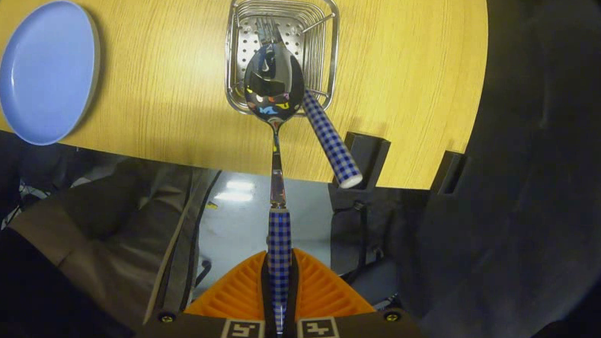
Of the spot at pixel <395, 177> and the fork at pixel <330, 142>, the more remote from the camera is the spot at pixel <395, 177>.
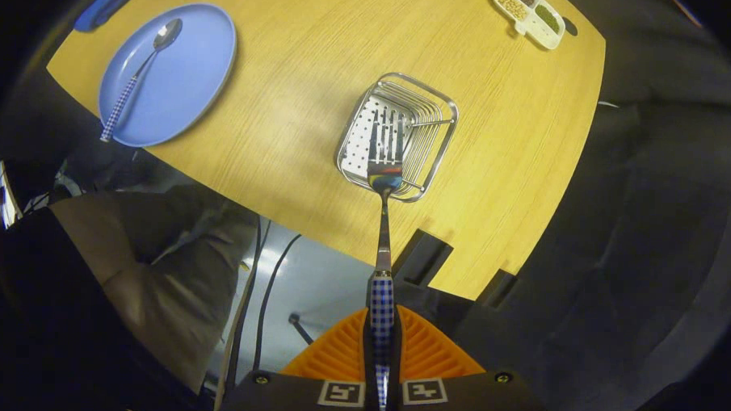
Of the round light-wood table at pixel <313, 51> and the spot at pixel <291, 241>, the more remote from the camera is the spot at pixel <291, 241>.
